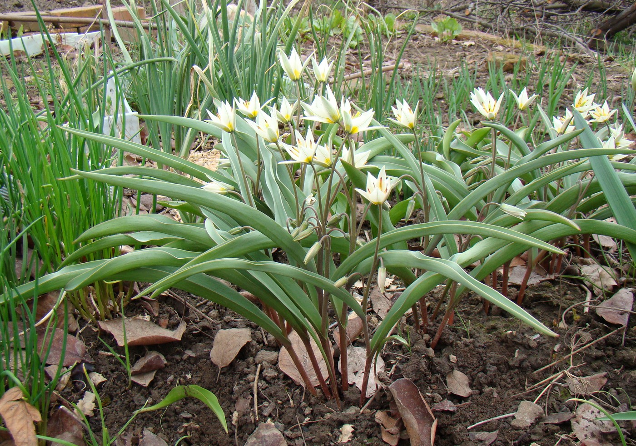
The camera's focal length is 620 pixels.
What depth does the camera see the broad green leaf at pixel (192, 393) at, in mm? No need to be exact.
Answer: 470 mm
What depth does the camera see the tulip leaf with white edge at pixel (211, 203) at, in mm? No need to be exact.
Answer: 430 mm
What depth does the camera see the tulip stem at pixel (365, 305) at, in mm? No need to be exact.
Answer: 435 mm
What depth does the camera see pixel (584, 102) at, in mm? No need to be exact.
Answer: 594 mm
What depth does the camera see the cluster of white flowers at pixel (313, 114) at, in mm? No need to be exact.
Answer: 443 mm
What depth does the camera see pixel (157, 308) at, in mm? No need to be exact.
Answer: 584 mm
